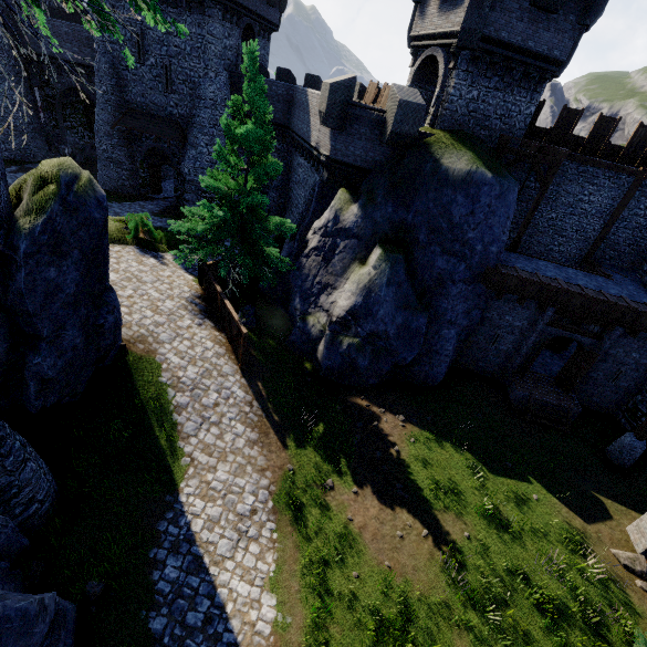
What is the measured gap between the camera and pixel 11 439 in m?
8.57

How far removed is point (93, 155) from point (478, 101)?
38754 millimetres

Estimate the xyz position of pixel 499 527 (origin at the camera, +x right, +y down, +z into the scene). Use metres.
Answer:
(6.05, 7.01, 12.08)

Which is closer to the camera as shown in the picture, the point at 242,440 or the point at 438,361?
the point at 242,440

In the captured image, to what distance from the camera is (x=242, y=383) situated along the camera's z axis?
46.3 ft

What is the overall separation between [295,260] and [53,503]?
13714 mm

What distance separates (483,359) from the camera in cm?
1895

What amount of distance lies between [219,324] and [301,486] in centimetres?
803

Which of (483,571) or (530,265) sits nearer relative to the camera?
(483,571)

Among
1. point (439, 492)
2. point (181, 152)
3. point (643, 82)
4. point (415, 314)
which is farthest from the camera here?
point (643, 82)

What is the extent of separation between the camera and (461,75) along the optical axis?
1605 cm

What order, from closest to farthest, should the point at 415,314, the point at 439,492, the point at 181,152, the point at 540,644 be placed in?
the point at 540,644
the point at 439,492
the point at 415,314
the point at 181,152

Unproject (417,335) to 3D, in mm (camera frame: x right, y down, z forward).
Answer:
(4402, 587, 16592)

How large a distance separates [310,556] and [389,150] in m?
16.8

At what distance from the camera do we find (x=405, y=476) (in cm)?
1311

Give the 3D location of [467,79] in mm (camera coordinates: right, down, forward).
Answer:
(6479, -10999, 16188)

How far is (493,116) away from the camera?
57.4ft

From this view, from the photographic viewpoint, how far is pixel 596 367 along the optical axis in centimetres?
1762

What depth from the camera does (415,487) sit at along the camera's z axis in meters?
12.8

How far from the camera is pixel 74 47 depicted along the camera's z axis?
29.6m

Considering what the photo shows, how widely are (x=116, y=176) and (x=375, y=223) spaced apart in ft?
83.0

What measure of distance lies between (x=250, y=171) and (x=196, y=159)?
1601 centimetres
